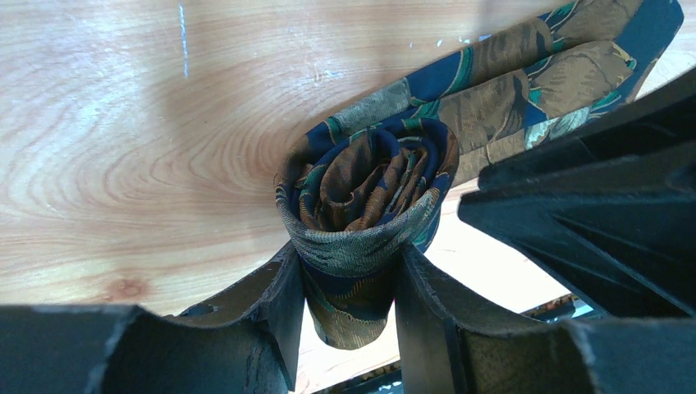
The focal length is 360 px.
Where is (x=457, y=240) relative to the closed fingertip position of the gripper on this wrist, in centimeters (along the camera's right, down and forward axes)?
(6.7, 0.8, 7.5)

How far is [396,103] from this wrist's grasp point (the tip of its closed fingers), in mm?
65

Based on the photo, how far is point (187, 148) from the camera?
5.37 inches

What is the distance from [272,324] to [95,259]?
4.32 inches

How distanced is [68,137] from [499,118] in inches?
7.09

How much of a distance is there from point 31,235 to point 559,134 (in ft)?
0.814

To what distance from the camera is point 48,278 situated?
0.136 meters

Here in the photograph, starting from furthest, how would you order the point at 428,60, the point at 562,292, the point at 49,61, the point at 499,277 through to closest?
the point at 562,292 > the point at 499,277 > the point at 428,60 > the point at 49,61

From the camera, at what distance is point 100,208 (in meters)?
0.133

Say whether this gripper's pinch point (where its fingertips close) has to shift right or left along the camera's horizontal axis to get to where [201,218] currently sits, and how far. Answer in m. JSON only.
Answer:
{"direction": "left", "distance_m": 0.064}

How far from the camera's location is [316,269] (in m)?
0.111

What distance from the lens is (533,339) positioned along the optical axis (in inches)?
1.58

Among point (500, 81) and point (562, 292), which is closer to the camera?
point (500, 81)

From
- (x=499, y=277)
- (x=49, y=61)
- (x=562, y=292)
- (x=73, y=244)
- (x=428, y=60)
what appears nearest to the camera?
(x=49, y=61)

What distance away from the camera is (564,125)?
0.639 ft

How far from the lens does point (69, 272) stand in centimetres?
13.8

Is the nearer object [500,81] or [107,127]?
[107,127]

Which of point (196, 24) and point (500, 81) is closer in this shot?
point (196, 24)

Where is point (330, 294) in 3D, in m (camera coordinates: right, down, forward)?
(-0.008, 0.031, 0.116)

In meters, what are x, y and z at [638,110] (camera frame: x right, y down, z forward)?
(0.088, -0.028, 0.109)

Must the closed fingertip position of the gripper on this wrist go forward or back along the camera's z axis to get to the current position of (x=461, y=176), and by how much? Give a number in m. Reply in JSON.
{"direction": "forward", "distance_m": 0.047}

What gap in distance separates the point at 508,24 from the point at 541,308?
0.813ft

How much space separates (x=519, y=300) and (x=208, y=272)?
0.243 metres

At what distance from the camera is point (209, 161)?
0.466 ft

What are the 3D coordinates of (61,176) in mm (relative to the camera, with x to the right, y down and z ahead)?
(-103, -8, 124)

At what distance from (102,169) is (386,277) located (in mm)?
109

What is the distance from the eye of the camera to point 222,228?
0.157 metres
